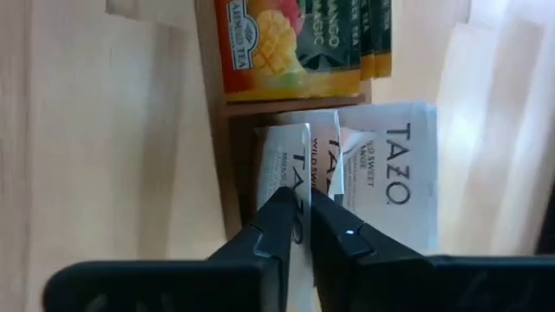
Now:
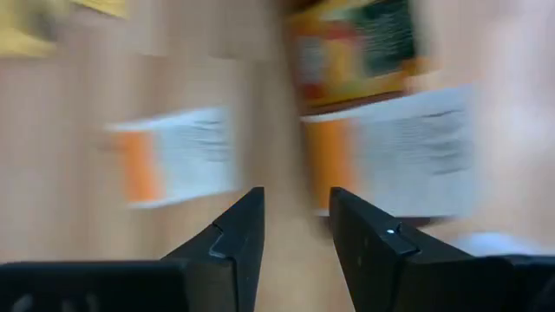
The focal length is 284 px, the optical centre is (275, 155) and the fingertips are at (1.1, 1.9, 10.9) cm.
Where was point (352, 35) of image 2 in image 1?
[293, 7]
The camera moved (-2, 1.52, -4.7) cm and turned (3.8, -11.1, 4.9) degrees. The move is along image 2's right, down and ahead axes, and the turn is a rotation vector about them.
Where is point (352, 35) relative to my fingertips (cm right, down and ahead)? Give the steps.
In image 1: (293, 7)
Lens distortion: small
Corrected for the turn = (293, 7) rotated by (-3.8, 11.1, -4.9) degrees = (336, 23)
Disparity in x = 336 − 352 = -16 px
Pixels from centre = 336 − 275 = 61 px
Depth = (focal length × move right − pixels from centre × move ahead) / disparity = (284 × (-2) − 61 × (-4.7)) / (-16) = (-568 − (-286.7)) / (-16) = -281.3 / (-16) = 17.6 cm
Right of the camera = (x − centre x) × depth / focal length = (352 − 275) × 17.6 / 284 = 4.8 cm
Down from the camera = (y − centre y) × depth / focal length = (35 − 155) × 17.6 / 284 = -7.4 cm
Offset = (right, down, depth) − fingertips = (4.8, -7.4, 17.6) − (1.1, 1.9, 10.9) = (3.7, -9.3, 6.7) cm
Would the fingertips close on that exact spot? no
